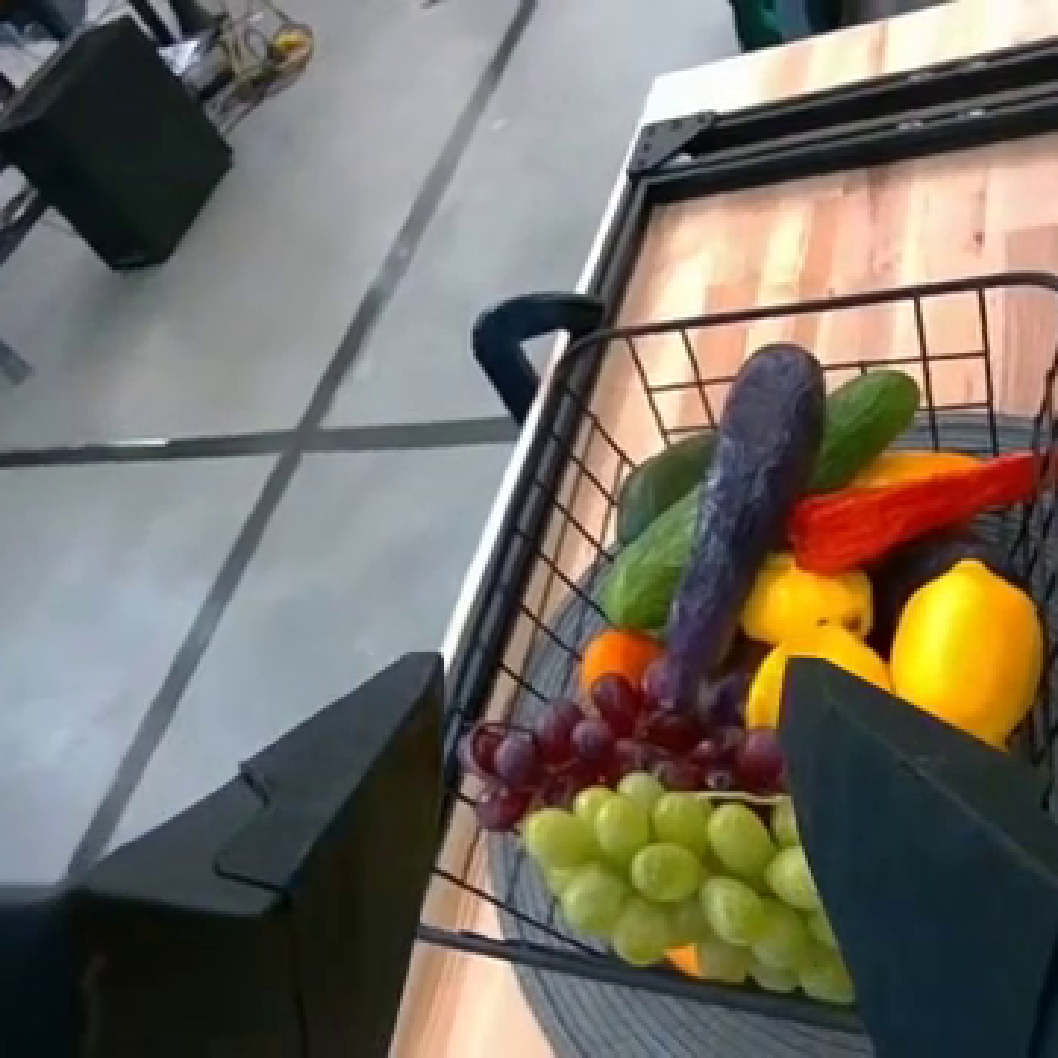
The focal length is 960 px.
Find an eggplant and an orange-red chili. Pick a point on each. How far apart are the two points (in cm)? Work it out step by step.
Eggplant: pixel (750, 501), depth ≈ 36.4 cm
Orange-red chili: pixel (921, 509), depth ≈ 37.6 cm
Gap in the image plane ≈ 7.0 cm
Depth gap = 37.6 - 36.4 = 1.2 cm
Total distance = sqrt(gap in the image plane^2 + depth gap^2) = sqrt(7.0^2 + 1.2^2) = 7.1 cm
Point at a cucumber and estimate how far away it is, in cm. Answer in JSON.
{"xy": [847, 439], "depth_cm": 39.7}
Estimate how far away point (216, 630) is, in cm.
196.5
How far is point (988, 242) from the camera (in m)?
0.548
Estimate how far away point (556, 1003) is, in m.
0.402
